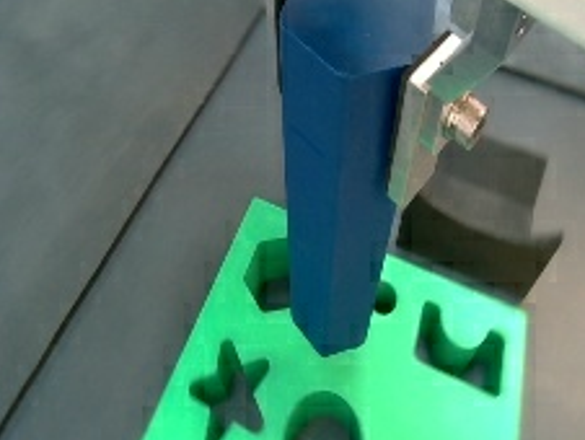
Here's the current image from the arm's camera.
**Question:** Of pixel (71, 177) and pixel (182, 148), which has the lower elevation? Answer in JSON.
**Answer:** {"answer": "pixel (182, 148)"}

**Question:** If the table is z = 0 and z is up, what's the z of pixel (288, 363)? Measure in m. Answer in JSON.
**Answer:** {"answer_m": 0.049}

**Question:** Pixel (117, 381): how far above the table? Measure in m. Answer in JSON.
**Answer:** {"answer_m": 0.000}

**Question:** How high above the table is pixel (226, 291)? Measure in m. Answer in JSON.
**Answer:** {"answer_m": 0.048}

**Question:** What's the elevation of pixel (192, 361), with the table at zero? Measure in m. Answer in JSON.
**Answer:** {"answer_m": 0.049}

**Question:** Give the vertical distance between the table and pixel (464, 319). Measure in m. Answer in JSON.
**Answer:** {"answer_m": 0.048}

